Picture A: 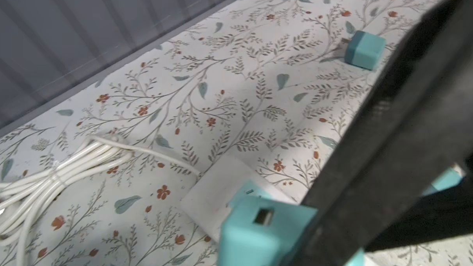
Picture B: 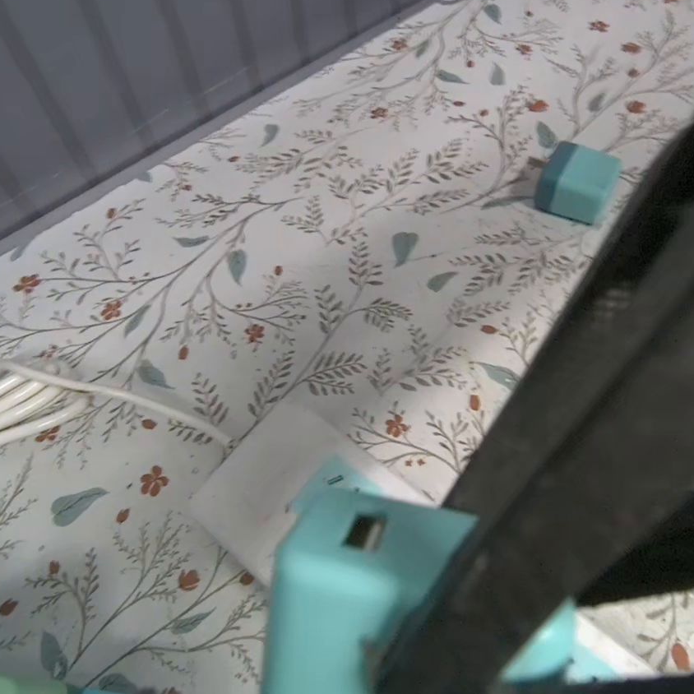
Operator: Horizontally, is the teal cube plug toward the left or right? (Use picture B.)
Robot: right
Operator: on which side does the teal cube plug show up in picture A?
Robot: right
